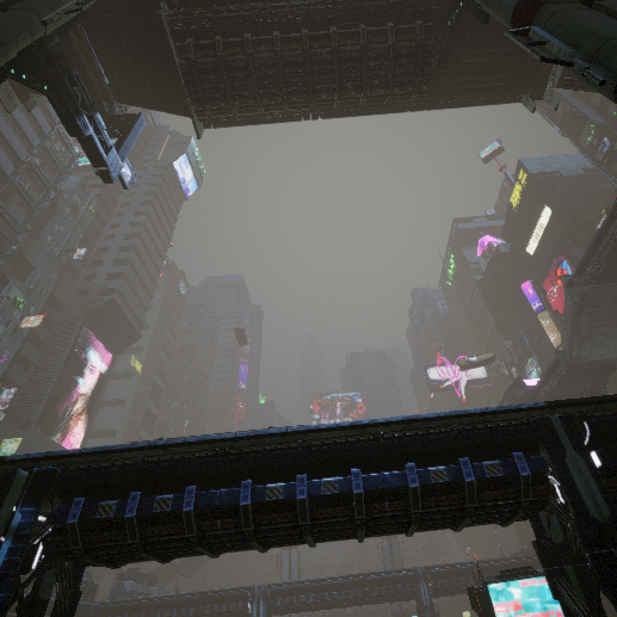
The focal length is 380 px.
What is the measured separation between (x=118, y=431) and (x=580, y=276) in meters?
76.1

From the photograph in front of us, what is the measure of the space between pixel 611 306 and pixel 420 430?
27.8 metres

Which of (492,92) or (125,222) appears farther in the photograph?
(125,222)

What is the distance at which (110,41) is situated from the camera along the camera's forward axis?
19.8 meters

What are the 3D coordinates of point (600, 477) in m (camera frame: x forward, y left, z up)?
(8.64, -6.96, -4.01)

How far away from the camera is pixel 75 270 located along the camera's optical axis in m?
56.7

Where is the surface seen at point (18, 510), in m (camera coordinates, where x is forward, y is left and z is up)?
(9.83, 6.87, -4.81)

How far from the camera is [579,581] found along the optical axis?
946 cm

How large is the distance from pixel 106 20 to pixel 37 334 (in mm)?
40792

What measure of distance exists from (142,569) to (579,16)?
95.0 m

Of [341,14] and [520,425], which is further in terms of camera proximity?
[341,14]

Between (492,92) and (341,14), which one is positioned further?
(492,92)

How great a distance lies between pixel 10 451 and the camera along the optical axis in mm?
72707

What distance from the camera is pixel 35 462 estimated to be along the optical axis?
1026cm

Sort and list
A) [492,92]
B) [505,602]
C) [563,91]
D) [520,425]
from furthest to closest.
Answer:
[563,91] > [492,92] > [505,602] > [520,425]

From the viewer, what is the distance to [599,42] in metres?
6.37

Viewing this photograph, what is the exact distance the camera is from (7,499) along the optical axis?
10.1 m

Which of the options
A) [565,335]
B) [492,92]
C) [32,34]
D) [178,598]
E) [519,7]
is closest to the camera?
[519,7]

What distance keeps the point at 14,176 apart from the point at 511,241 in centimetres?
6394

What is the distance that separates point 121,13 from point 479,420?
22.9 meters

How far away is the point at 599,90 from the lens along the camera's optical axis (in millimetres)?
6506

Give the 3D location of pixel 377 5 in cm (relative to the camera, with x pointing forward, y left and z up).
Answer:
(1663, -317, 1363)

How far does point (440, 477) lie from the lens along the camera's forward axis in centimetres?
910
